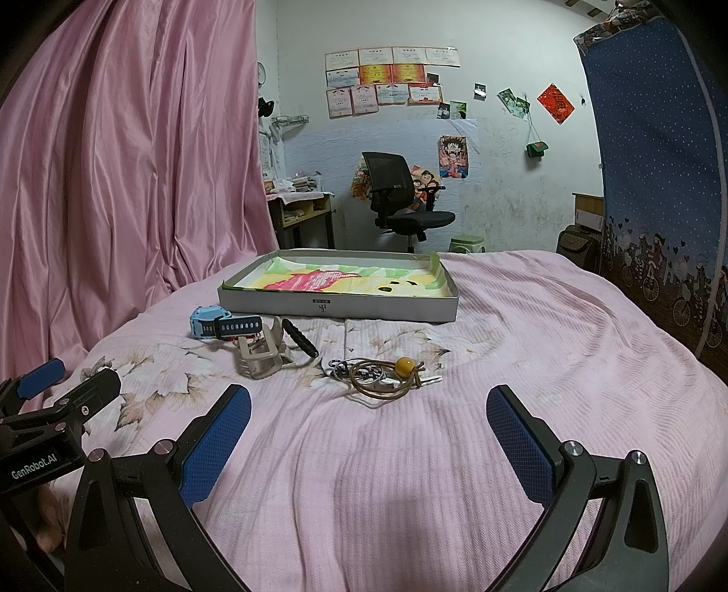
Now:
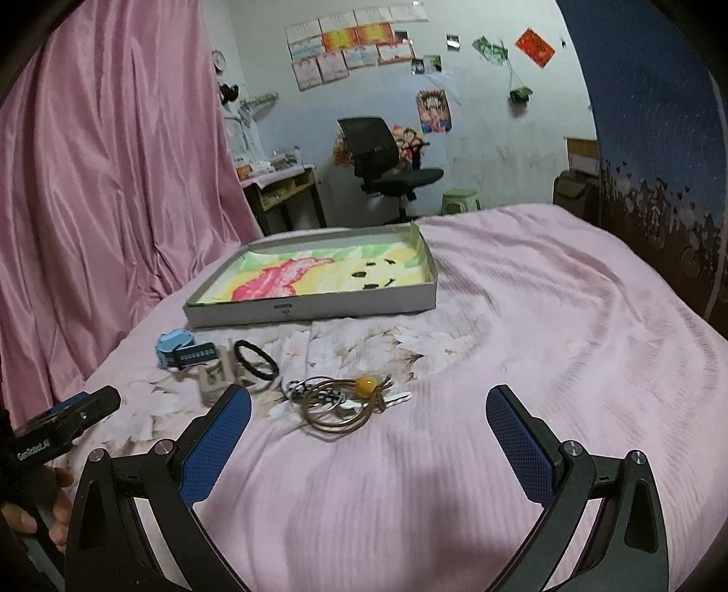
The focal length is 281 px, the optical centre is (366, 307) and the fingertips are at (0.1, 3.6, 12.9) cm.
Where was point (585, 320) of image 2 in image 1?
[581, 339]
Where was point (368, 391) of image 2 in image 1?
[407, 370]
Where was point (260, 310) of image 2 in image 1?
[296, 302]
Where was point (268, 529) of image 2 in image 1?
[317, 478]
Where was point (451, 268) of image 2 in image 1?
[468, 291]
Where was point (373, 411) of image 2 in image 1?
[411, 387]
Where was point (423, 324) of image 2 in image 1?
[446, 331]
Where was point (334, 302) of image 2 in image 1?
[368, 303]
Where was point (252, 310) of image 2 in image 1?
[289, 301]
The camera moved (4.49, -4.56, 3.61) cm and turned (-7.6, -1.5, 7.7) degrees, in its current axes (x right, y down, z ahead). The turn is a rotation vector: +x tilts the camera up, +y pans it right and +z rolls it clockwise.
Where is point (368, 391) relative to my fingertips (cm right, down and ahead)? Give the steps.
In image 1: (407, 370)
Lens distortion: small
Without the rotation = (407, 370) rotated by (7.6, 1.5, -7.7) degrees = (419, 326)
Disparity in y = 326 - 391 = -65 px
Pixels from centre = 326 - 307 = 19 px
Depth = (focal length * move down - pixels from centre * move ahead) / disparity = (281 * (-4.56) - 19 * 3.61) / (-65) = (-1281.36 - 68.59) / (-65) = -1349.95 / (-65) = 20.8 cm
Right of the camera: about 0.2 cm
Down from the camera: about 6.5 cm
Offset = (right, down, depth) - fingertips = (0.2, 6.5, 20.8) - (0.1, 3.6, 12.9) = (0.1, 2.9, 7.9) cm
Between the fingers? no
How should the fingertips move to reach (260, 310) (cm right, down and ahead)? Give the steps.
In image 1: (296, 302)
Lens distortion: too large to triangulate
Depth by eye: about 31.9 cm
Right of the camera: about -12.7 cm
Down from the camera: about 0.4 cm
Offset = (right, down, depth) - fingertips = (-12.7, 0.4, 31.9) - (0.1, 3.6, 12.9) = (-12.8, -3.2, 19.0) cm
Between the fingers? no
